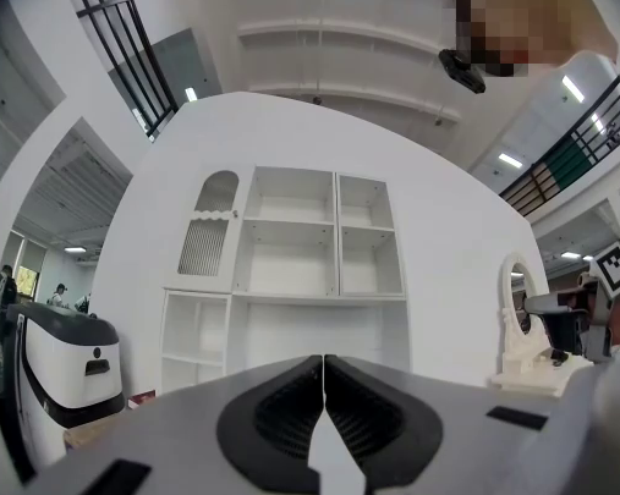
Question: The spot at (451,160) and the spot at (204,117): which of them is farther from the lens? Answer in a sentence.
Answer: Of the spot at (451,160) and the spot at (204,117), the more remote from the camera is the spot at (451,160).

Question: Along the viewing direction, how far away is the spot at (455,149)? Measure in feet. Answer in a sentence.
Answer: The spot at (455,149) is at a depth of 14.1 ft.

Question: distance from camera to the spot at (239,149)? Measure in feet. Answer in a sentence.
Answer: The distance between the lens and the spot at (239,149) is 4.4 ft.

